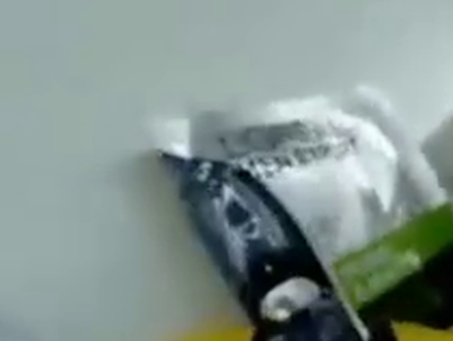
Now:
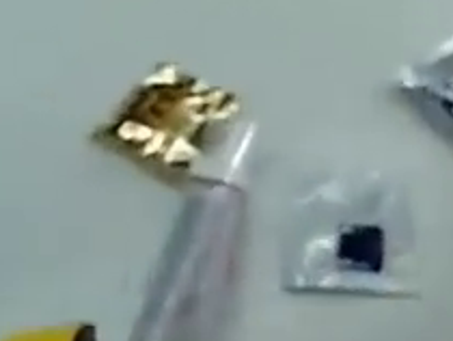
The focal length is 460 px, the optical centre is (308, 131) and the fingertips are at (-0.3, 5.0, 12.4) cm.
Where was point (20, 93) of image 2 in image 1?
out of view
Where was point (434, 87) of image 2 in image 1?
[220, 166]
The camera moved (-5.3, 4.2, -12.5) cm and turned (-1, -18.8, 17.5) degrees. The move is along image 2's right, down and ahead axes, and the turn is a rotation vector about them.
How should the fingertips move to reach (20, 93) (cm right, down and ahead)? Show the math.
Match in image 1: out of view, so can't triangulate
Depth by eye ≈ 24.3 cm
Right of the camera ≈ -17.9 cm
Down from the camera ≈ -2.4 cm
From the fingertips = (right, down, depth) - fingertips = (-17.9, -2.4, 24.3) - (-0.3, 5.0, 12.4) = (-17.6, -7.4, 11.9) cm
Between the fingers? no
